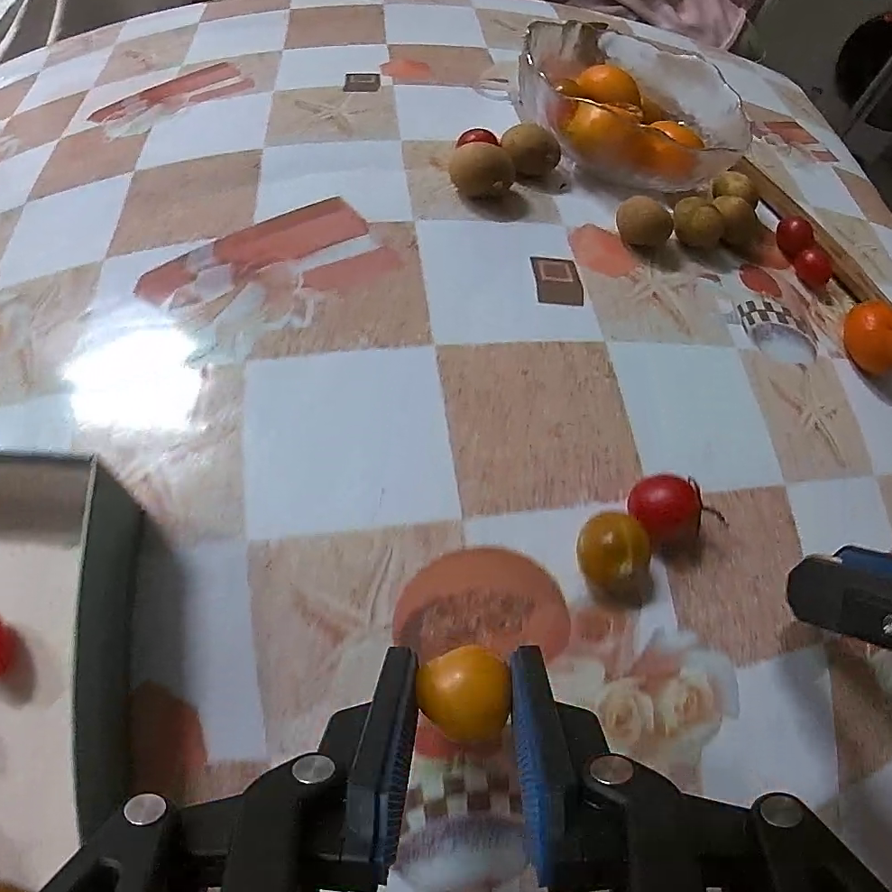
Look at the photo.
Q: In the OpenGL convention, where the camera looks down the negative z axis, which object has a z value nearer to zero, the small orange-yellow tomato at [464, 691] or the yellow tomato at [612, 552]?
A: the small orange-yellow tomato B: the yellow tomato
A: A
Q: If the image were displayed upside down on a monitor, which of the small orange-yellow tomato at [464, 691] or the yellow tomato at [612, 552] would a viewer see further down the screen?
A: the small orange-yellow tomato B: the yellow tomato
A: B
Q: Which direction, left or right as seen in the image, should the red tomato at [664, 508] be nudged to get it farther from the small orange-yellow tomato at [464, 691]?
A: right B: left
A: A
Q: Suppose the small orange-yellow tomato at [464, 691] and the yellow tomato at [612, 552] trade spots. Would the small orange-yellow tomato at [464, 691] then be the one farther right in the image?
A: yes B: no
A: A
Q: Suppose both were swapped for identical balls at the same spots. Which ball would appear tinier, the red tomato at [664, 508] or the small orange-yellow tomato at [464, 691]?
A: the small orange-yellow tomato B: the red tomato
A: B
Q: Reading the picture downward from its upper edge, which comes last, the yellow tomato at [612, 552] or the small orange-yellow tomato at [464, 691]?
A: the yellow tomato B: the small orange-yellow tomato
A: B
